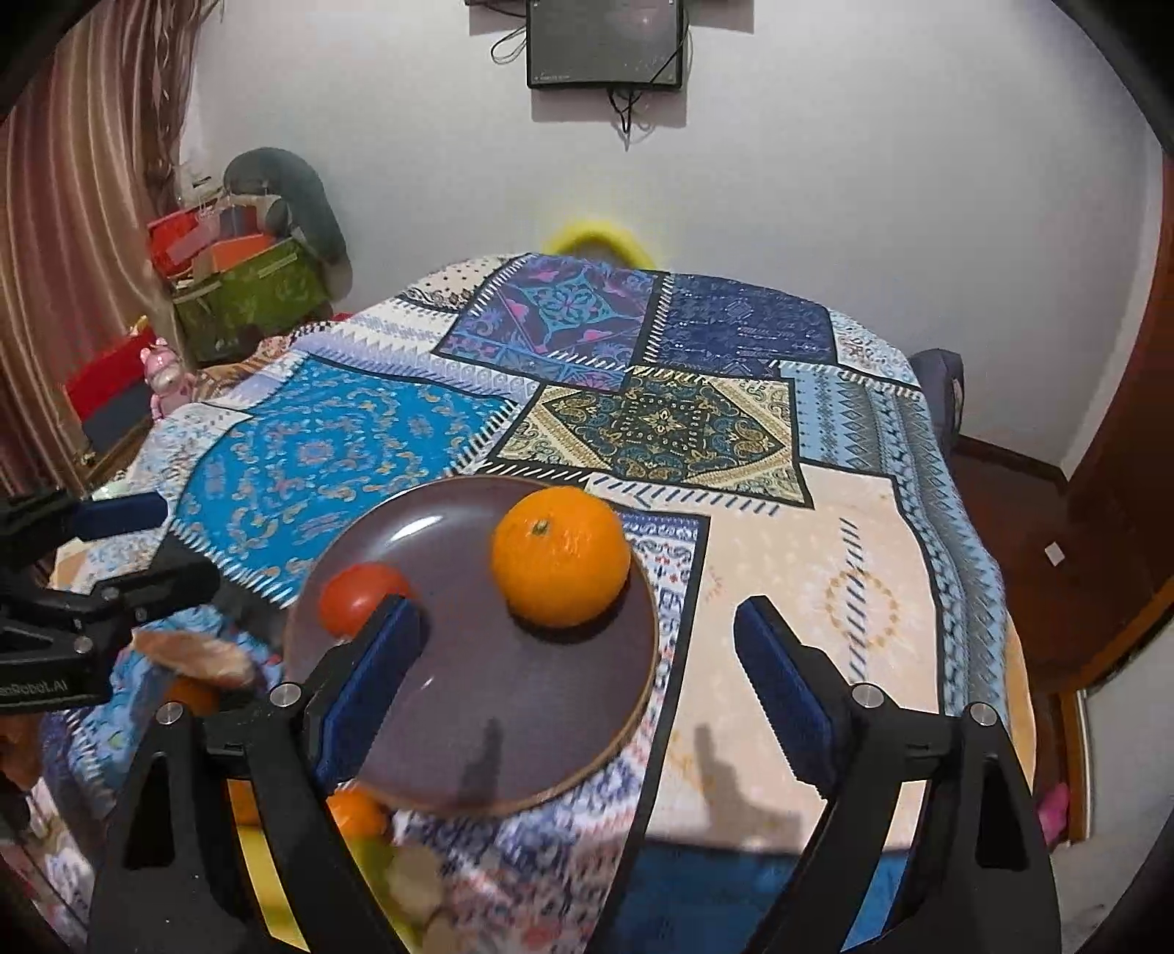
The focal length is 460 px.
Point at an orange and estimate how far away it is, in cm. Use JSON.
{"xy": [560, 558], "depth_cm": 19.6}
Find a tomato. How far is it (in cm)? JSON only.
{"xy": [360, 588], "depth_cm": 19.6}
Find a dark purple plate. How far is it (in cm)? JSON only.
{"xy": [503, 717], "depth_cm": 19.3}
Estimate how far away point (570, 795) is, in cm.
16.7
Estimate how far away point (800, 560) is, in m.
0.26
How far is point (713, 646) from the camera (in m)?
0.22
